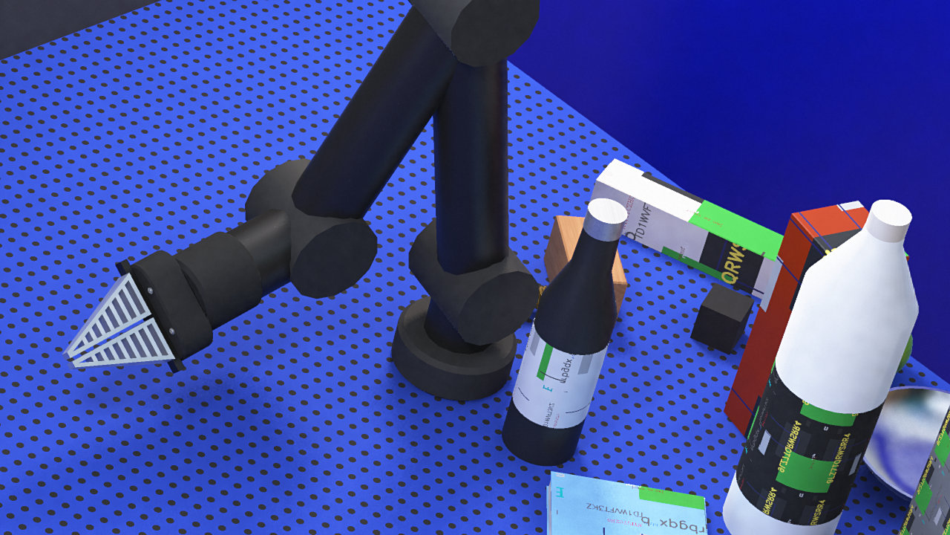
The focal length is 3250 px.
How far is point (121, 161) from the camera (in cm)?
272.1
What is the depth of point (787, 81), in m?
3.161
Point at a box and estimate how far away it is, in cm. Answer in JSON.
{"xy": [691, 228], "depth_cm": 275.6}
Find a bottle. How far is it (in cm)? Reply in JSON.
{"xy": [827, 384], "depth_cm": 239.7}
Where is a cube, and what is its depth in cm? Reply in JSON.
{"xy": [722, 319], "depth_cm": 267.6}
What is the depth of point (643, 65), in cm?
328.7
